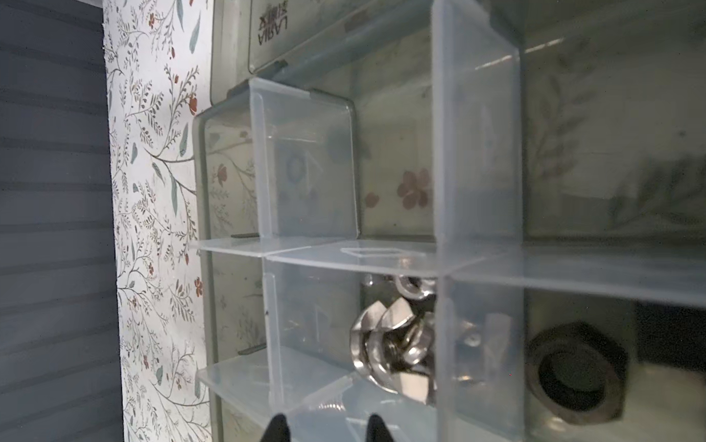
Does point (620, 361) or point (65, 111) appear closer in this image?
point (620, 361)

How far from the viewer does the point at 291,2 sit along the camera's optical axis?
19.7cm

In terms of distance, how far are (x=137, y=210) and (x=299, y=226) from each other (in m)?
0.364

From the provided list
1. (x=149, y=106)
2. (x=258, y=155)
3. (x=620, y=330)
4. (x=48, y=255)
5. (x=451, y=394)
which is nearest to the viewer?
(x=451, y=394)

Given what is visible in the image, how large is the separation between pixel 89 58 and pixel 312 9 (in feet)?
1.712

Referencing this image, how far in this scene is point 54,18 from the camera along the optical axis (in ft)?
1.566

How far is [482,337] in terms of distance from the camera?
9.6 centimetres

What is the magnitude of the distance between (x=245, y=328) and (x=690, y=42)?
212mm

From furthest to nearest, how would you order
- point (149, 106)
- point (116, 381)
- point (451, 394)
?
point (116, 381), point (149, 106), point (451, 394)

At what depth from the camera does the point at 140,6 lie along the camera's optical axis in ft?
1.193

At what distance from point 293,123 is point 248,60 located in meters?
0.078

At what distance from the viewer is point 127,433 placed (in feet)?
1.639

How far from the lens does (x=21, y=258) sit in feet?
1.531

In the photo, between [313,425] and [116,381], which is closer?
[313,425]

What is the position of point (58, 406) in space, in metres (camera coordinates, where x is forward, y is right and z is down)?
(0.517, -0.486, 0.286)

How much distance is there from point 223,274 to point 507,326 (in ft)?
0.484

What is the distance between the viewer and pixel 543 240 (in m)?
0.119

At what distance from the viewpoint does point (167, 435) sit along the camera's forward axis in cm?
38.0

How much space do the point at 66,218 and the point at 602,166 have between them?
2.147 feet

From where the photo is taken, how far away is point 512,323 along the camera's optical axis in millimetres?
112

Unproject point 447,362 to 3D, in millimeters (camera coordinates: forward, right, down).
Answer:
(81, 22, 31)

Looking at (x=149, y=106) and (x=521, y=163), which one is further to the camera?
(x=149, y=106)

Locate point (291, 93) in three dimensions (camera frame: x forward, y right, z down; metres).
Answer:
(0.139, -0.025, -0.048)
